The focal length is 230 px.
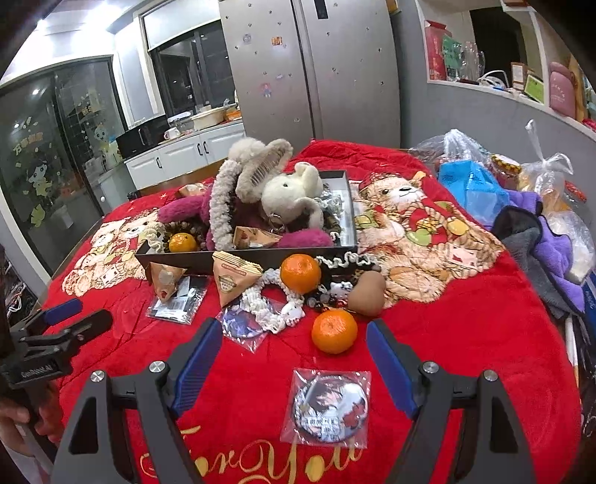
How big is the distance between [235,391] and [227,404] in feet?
0.048

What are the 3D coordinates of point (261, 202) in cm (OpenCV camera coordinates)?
(-3.8, -6.5, 26.6)

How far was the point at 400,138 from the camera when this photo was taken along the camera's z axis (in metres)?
1.175

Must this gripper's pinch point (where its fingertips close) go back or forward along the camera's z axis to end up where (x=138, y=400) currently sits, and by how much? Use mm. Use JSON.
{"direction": "back", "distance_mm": 78}

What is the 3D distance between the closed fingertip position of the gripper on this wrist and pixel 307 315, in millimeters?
92

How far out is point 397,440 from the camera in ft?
0.372

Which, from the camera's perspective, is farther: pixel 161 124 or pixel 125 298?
pixel 161 124

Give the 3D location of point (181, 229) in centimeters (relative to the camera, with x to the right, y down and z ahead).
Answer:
(-16.3, -4.0, 30.5)

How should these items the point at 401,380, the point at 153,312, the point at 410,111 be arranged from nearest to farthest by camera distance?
the point at 401,380
the point at 153,312
the point at 410,111

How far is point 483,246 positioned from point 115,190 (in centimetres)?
257.4

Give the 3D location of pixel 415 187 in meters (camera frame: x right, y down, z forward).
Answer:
(0.225, -0.130, 0.366)

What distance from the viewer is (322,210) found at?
287 millimetres

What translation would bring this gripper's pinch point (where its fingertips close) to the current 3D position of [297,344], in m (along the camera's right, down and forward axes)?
(0.002, 0.042, 0.066)

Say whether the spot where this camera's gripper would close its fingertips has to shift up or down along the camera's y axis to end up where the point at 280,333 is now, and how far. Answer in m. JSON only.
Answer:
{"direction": "down", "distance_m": 0.035}

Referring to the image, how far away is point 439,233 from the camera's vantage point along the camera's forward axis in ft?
0.875

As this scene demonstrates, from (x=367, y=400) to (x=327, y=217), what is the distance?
0.728ft

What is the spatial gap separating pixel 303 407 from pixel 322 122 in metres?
1.280

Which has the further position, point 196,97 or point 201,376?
point 196,97

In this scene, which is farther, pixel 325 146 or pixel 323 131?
pixel 323 131

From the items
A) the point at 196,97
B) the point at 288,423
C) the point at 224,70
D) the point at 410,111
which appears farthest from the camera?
the point at 196,97

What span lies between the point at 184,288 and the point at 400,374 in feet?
0.856

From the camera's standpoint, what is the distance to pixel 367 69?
0.845 metres

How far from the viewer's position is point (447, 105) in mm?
621

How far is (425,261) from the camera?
241 millimetres

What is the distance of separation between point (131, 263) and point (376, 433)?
1.396 feet

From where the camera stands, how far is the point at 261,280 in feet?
0.797

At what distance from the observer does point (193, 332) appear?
21.8cm
